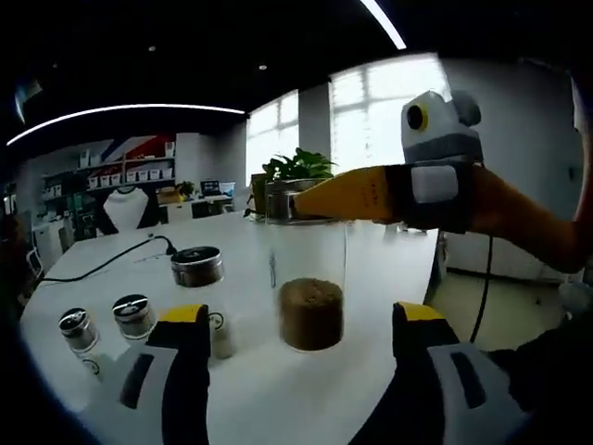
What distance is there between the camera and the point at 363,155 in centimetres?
233.9

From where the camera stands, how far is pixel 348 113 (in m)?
2.359

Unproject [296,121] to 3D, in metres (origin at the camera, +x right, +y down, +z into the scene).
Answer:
(-0.094, -1.664, 2.993)

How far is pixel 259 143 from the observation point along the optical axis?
3758 mm

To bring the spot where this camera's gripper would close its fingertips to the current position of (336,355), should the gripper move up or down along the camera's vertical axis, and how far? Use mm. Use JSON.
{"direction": "down", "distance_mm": 102}

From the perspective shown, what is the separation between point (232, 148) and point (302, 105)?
2475mm

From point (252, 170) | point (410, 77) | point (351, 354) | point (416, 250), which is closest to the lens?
point (351, 354)

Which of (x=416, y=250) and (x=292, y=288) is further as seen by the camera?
(x=416, y=250)

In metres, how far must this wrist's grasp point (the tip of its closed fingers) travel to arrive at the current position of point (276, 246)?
0.039

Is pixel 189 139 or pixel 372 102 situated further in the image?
pixel 189 139

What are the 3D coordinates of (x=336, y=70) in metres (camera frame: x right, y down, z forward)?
(0.507, -2.211, 2.227)

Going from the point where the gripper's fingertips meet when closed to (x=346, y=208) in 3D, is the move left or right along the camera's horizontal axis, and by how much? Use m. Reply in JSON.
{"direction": "right", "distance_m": 0.023}

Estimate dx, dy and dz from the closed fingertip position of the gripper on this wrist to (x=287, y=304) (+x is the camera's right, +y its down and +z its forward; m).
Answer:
(-0.007, 0.005, -0.005)

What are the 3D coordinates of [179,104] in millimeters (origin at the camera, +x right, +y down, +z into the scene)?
(-2225, -2100, 2529)

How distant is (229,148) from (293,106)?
2368mm

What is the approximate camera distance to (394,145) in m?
2.028

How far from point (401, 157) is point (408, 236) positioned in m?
1.763

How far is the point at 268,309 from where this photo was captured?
274mm

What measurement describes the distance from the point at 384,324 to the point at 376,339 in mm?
33

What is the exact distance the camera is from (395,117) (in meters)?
1.930

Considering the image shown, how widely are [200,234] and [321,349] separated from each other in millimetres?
748

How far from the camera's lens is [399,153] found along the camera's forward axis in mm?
2004

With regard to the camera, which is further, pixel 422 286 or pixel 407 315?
pixel 422 286

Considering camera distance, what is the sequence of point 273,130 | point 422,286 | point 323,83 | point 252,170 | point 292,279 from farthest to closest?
point 252,170, point 273,130, point 323,83, point 422,286, point 292,279

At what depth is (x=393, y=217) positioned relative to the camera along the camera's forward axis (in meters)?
0.094

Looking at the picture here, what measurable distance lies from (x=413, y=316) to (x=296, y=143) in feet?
10.775

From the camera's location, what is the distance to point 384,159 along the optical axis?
7.094 feet
